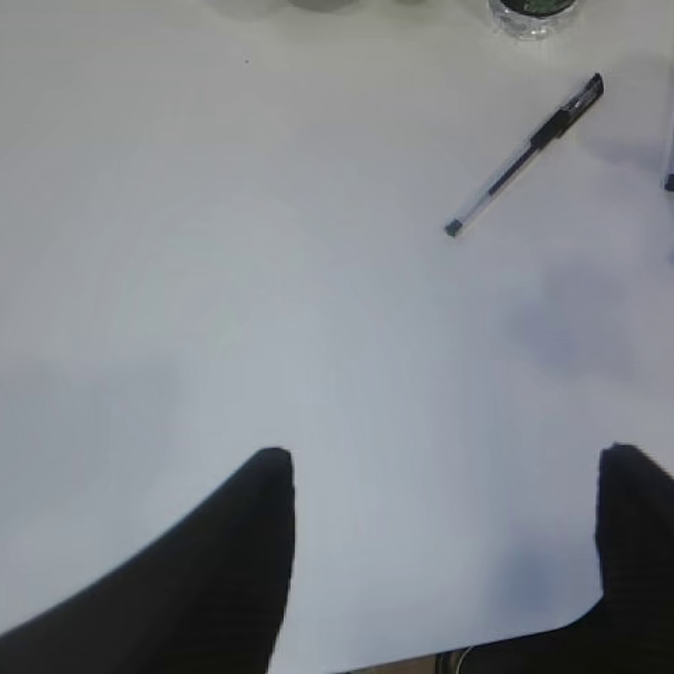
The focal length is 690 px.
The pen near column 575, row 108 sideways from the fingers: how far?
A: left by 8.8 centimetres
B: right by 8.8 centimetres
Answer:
B
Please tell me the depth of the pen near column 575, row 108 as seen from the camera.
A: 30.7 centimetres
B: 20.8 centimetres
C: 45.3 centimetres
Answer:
C
